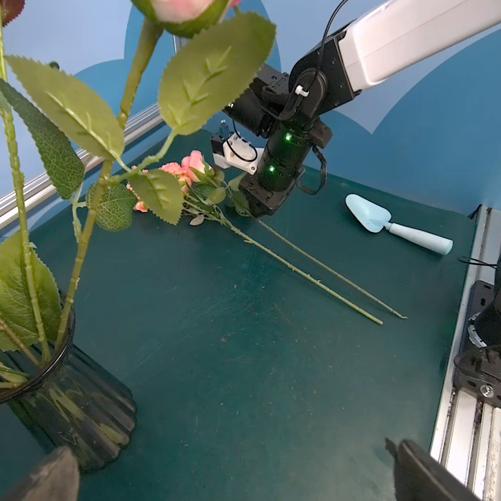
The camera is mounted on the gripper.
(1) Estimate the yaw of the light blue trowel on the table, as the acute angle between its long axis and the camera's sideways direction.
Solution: 28 degrees.
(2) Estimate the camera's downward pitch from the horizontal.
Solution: 48 degrees.
